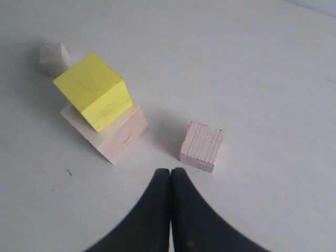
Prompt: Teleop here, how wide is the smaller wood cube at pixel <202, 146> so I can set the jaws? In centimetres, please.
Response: About 4.8 cm across.

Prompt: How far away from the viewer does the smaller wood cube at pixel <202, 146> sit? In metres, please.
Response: Depth: 0.346 m.

